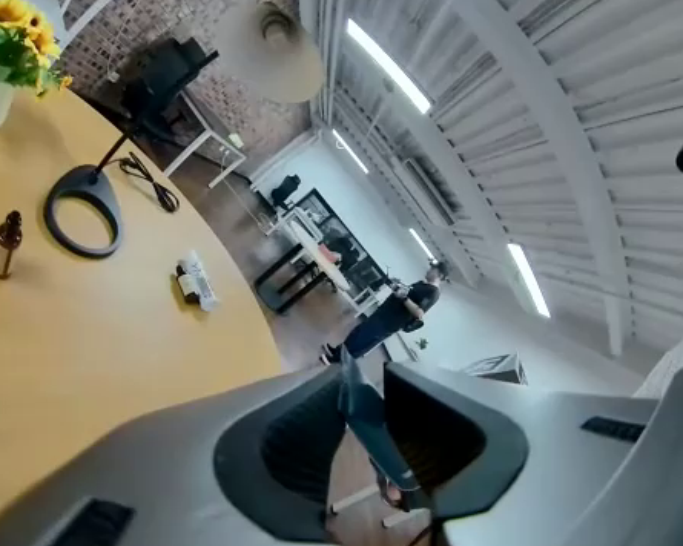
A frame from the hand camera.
Query: Figure out whether point [386, 255] or point [537, 206] is nearer the camera.
Result: point [537, 206]
Query: How much distance separates the camera from point [191, 92]?
Result: around 1.98 m
Query: Point [209, 152] from point [386, 255], distance?
Result: around 4.28 m
Query: How much deeper does point [485, 206] sit in the image than point [545, 307]?
Result: around 0.59 m
Query: Point [485, 206] and point [537, 206]: distance?
Result: around 0.83 m
Query: For this image, determine the depth of point [209, 152].
Result: around 3.50 m
Query: Say how far point [191, 92] is from point [283, 123].
Result: around 2.75 m
